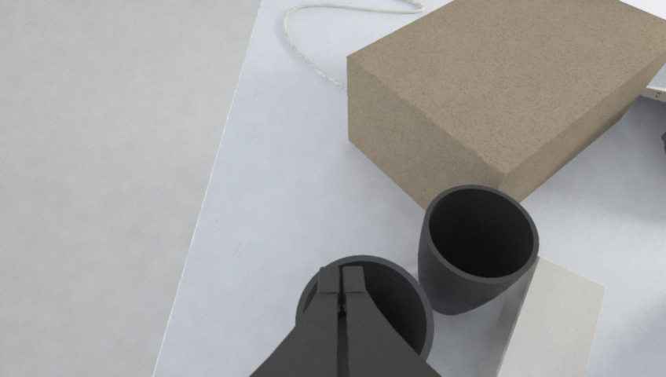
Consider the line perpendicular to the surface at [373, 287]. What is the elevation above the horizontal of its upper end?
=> 2°
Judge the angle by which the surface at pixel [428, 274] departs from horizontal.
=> 86°
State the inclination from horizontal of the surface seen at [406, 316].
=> 88°
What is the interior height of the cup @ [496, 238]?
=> 8 centimetres
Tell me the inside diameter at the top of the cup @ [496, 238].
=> 5 centimetres
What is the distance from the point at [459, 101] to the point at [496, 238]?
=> 8 centimetres
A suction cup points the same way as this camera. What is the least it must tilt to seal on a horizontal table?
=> 35°
